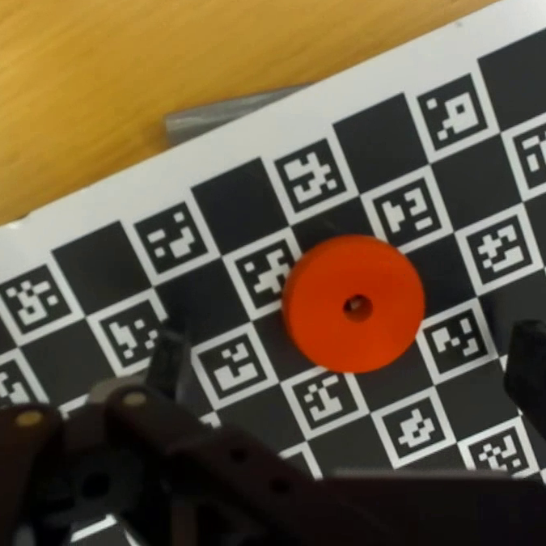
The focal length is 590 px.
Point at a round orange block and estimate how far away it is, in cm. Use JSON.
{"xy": [354, 303], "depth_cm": 16.1}
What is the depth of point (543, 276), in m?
0.164
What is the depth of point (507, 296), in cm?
16.5
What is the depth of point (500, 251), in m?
0.162
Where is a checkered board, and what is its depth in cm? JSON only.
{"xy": [488, 182], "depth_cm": 15.8}
